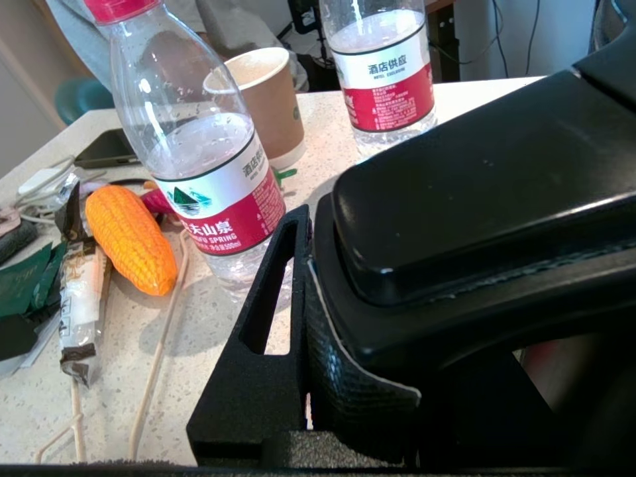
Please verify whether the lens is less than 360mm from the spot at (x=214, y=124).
yes
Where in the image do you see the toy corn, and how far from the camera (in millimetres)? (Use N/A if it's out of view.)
(x=132, y=239), 333mm
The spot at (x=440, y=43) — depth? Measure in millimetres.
From where the picture was taken, the spot at (x=440, y=43) is about 1182mm away.
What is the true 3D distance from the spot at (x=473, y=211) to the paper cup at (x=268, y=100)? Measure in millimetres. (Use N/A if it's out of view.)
The distance from the spot at (x=473, y=211) to the paper cup at (x=268, y=100) is 340mm.
